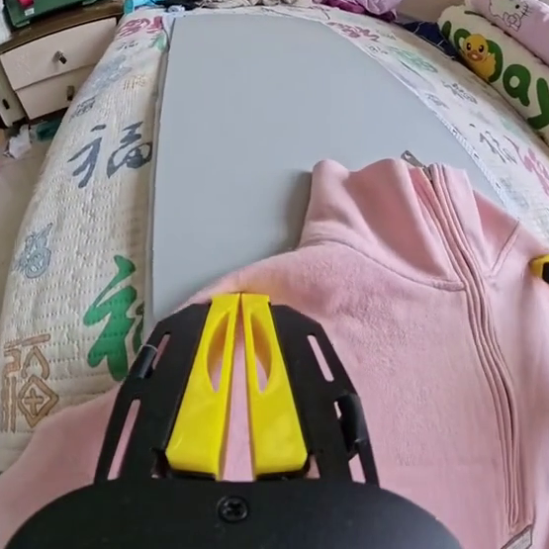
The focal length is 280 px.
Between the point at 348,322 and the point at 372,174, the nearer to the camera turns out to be the point at 348,322.
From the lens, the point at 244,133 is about 0.286 m away.
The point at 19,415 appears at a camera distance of 0.138 m.
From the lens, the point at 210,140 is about 0.271 m away.
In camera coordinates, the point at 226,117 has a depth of 0.299 m.
